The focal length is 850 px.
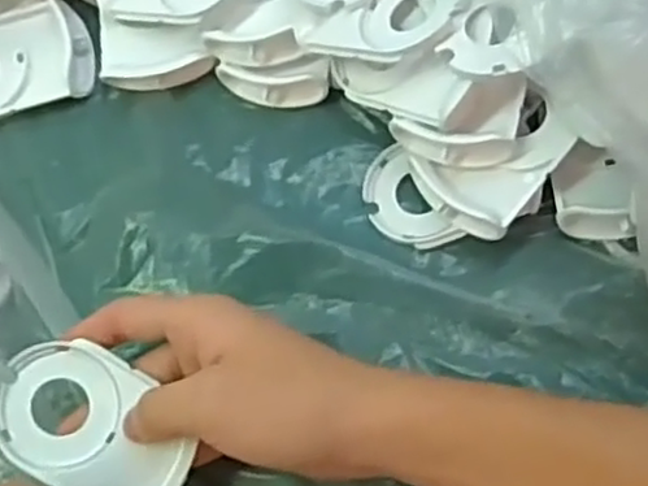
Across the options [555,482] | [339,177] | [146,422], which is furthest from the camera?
[339,177]

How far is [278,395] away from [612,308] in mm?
151

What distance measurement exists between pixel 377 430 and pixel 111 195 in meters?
0.198

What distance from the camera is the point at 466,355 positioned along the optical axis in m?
0.379

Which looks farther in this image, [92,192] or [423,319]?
[92,192]

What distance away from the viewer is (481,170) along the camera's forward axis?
385 mm

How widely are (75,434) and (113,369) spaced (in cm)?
3.0

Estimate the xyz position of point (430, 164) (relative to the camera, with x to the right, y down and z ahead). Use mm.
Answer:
(50, -36, 391)

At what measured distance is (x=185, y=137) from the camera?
438 mm

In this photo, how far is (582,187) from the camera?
37.9cm

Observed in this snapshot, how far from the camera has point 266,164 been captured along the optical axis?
429mm

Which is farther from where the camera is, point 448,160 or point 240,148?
point 240,148

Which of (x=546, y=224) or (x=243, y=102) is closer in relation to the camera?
(x=546, y=224)

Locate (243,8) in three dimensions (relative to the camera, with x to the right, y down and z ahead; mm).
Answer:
(-39, -118, 435)

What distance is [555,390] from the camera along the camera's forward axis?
14.16 inches

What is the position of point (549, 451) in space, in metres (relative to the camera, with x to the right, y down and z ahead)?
(0.081, 0.075, 0.296)

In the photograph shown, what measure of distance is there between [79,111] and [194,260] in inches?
4.52

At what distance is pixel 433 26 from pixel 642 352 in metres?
0.169

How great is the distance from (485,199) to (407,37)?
0.081m

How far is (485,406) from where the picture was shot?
1.003 feet

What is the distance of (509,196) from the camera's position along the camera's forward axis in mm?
379

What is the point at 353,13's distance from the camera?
397 millimetres

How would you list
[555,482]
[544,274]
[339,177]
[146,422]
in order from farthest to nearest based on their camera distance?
[339,177] > [544,274] > [146,422] > [555,482]
